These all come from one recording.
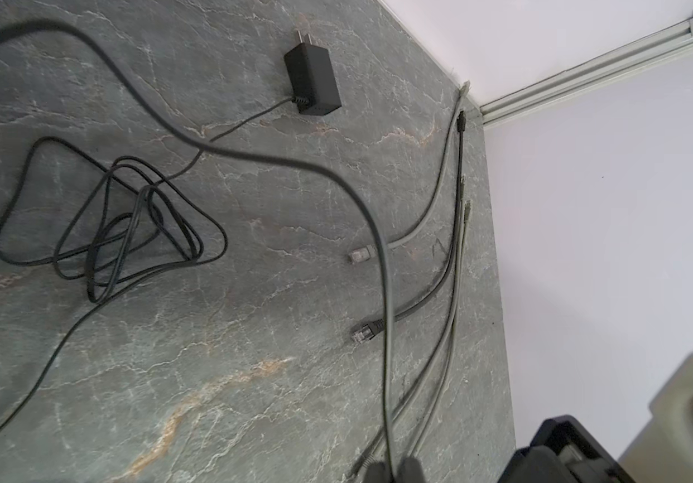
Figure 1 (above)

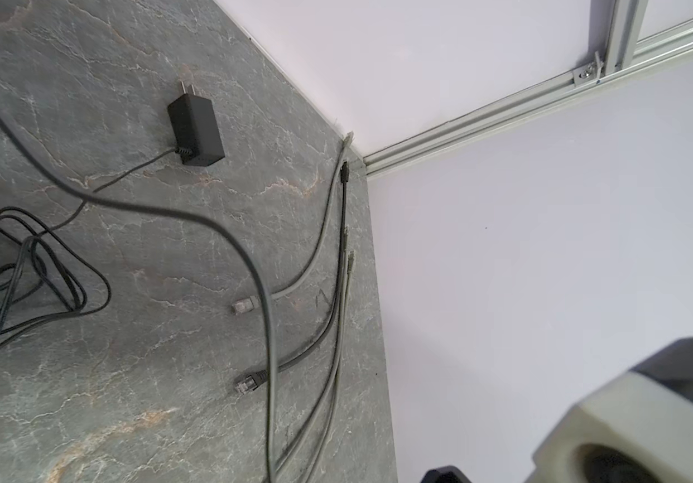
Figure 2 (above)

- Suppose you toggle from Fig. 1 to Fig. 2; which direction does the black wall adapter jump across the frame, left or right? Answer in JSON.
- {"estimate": "left"}
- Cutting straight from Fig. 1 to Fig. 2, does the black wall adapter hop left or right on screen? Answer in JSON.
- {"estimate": "left"}
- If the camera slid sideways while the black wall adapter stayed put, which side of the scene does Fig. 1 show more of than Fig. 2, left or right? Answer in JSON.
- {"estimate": "left"}
